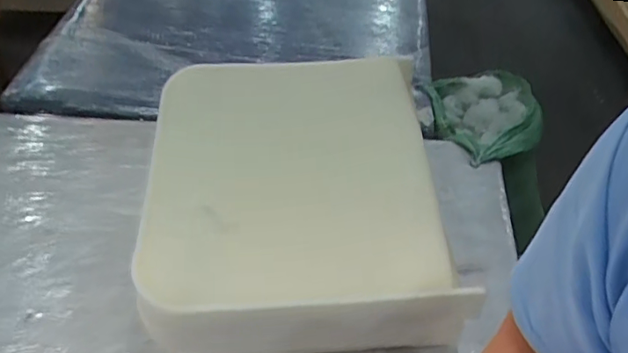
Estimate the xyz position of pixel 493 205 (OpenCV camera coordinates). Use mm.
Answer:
(312, 50, 947)

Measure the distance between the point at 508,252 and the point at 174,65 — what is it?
79.5cm

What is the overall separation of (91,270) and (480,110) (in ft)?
2.612

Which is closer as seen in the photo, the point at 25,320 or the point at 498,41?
the point at 25,320

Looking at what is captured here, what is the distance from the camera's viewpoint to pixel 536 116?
108.8 cm

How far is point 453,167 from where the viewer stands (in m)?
0.952

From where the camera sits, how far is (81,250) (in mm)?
904

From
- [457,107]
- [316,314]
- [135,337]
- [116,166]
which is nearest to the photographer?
[316,314]

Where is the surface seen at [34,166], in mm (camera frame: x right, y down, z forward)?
(-528, -19, 1032)

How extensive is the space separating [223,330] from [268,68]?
0.446m

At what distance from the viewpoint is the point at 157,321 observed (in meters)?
0.661

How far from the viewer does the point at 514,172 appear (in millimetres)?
1122

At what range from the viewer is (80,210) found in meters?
0.946

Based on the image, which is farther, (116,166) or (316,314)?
(116,166)

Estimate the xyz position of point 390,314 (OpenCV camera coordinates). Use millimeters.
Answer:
(93, 170, 670)

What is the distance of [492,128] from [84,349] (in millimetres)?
822

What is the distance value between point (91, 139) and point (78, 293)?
14.39 inches

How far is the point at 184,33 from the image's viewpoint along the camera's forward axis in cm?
130.6

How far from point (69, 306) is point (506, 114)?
33.90 inches

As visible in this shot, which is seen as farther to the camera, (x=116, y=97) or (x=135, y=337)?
(x=116, y=97)

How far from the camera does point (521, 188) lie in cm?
114.0

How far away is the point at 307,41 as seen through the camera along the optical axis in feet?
4.113

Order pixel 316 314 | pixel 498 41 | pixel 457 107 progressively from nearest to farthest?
pixel 316 314, pixel 457 107, pixel 498 41
